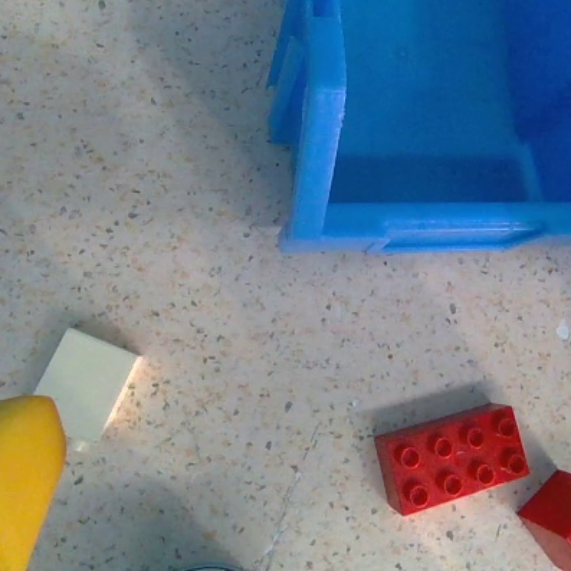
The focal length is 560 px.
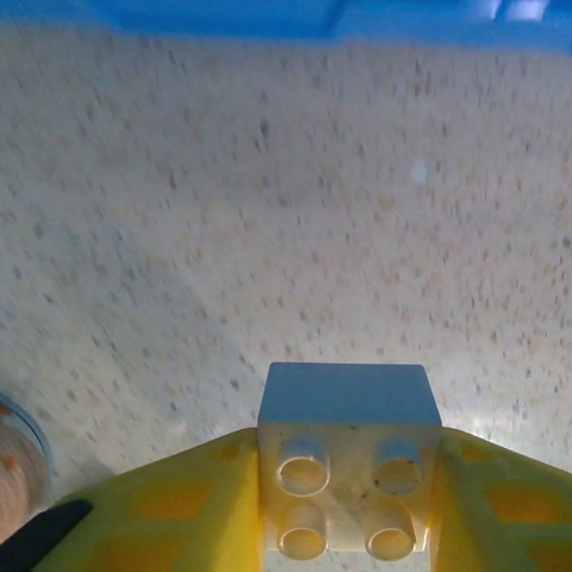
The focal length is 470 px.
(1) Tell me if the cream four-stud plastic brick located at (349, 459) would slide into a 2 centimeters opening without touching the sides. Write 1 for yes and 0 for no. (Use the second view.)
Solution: 0
